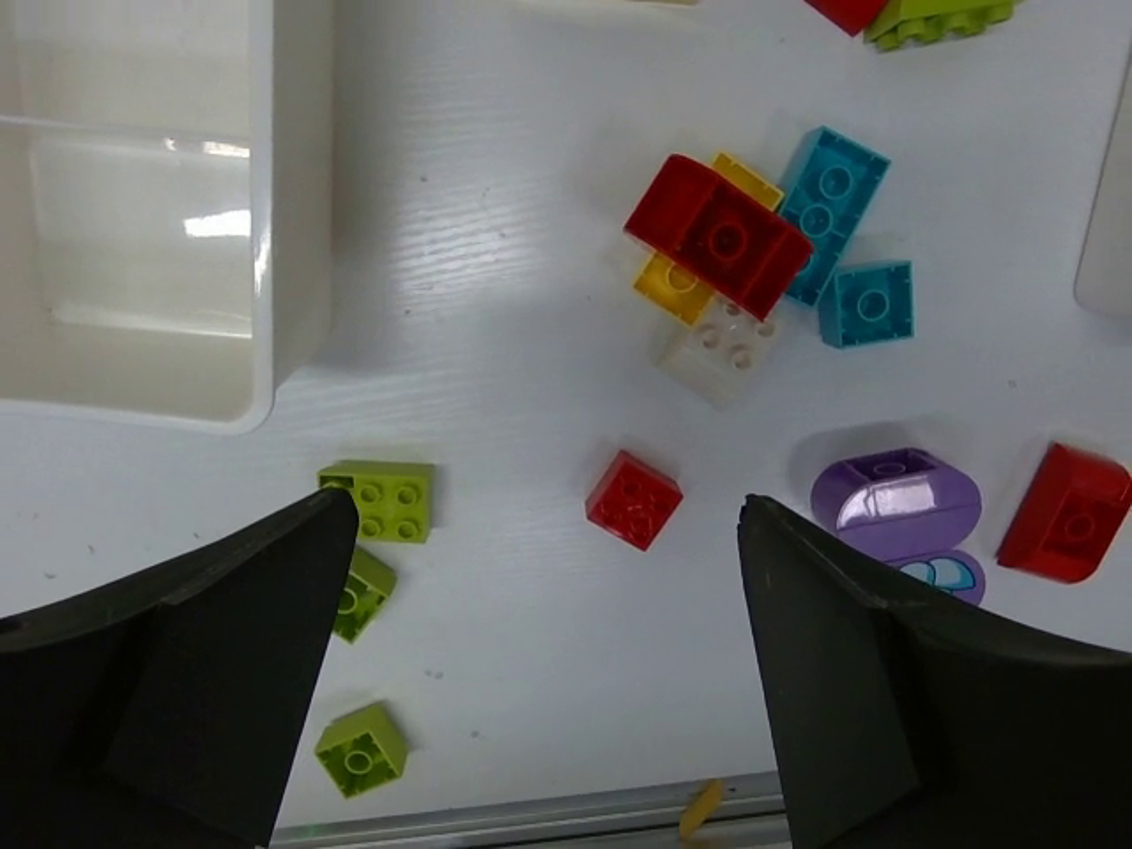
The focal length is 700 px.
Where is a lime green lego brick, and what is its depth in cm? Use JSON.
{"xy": [391, 494], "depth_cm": 30.4}
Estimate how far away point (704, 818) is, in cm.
38.1
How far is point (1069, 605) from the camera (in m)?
0.34
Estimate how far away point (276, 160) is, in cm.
20.6
